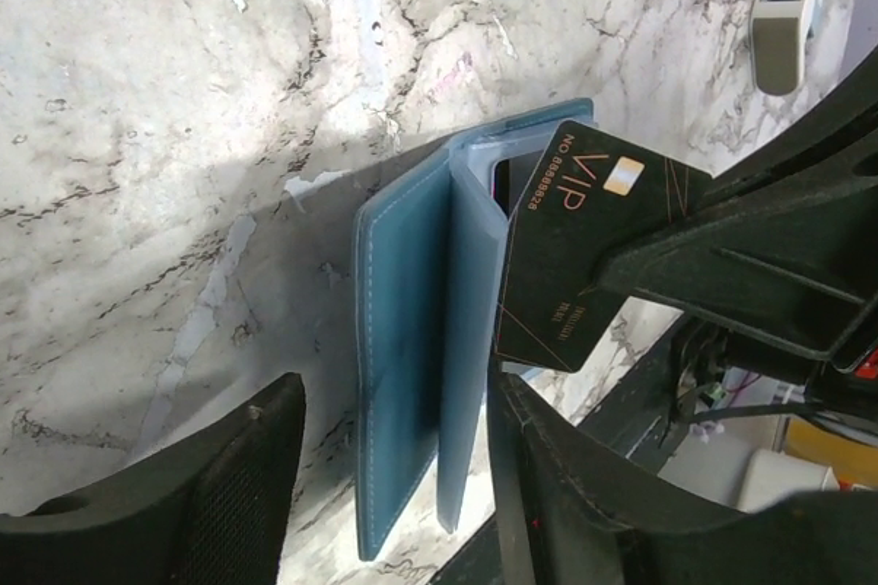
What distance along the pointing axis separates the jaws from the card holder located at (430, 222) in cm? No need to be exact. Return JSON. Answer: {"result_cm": 4}
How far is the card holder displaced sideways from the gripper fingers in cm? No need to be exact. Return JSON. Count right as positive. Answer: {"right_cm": 1}
